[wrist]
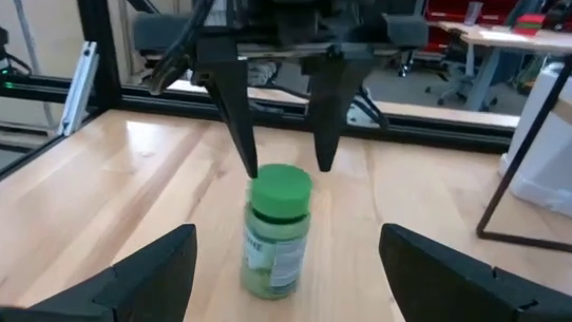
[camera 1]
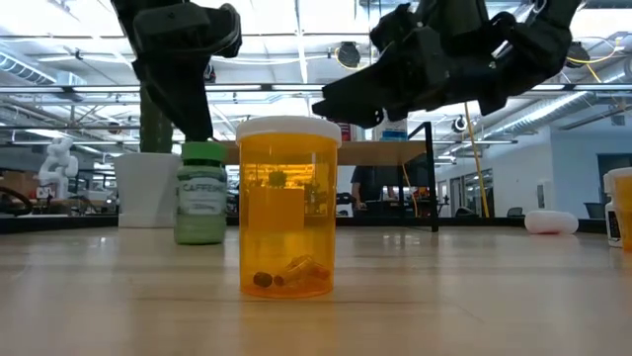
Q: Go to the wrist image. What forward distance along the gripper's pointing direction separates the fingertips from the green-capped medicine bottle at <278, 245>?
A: 11.0 cm
